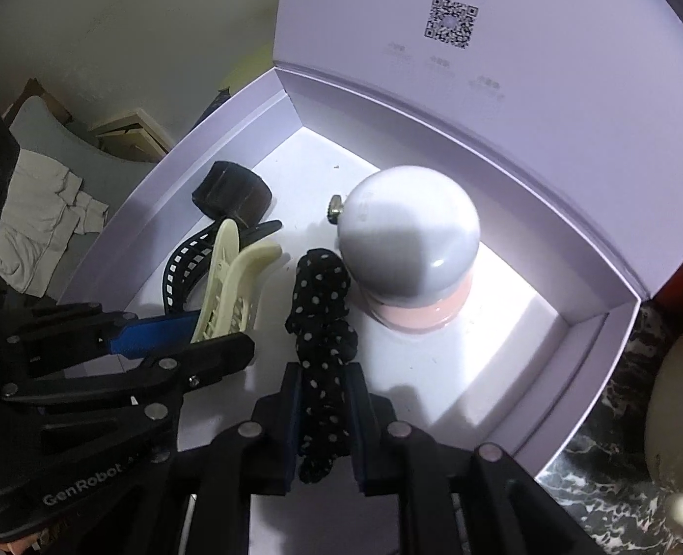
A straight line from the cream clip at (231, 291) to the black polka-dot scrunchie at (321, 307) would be 0.043 m long.
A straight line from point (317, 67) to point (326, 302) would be 0.124 m long.
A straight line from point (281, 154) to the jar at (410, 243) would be 0.144 m long.
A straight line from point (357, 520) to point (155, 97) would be 0.750 m long.
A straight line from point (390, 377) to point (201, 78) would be 0.548 m long.
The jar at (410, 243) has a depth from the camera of 0.091 m.
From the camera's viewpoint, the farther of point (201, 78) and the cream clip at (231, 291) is point (201, 78).
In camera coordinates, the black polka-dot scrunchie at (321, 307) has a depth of 0.127 m.
